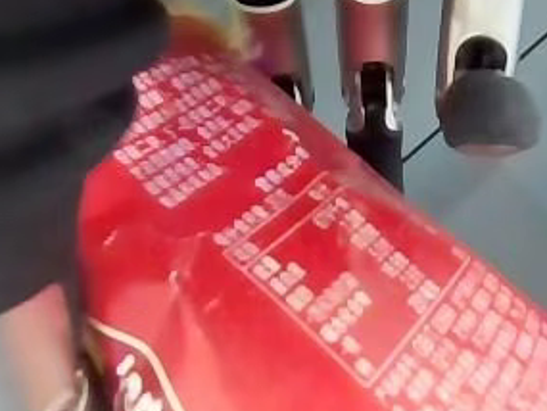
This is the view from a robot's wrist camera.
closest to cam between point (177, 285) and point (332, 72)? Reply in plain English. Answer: Point (177, 285) is closest.
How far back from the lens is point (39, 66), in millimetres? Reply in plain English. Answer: About 58 millimetres from the camera.
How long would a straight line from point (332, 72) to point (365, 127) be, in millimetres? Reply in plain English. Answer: Looks like 184 millimetres.
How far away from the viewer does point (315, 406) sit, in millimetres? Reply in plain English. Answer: Its depth is about 87 millimetres.
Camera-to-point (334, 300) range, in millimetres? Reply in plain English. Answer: I'd say 95 millimetres.
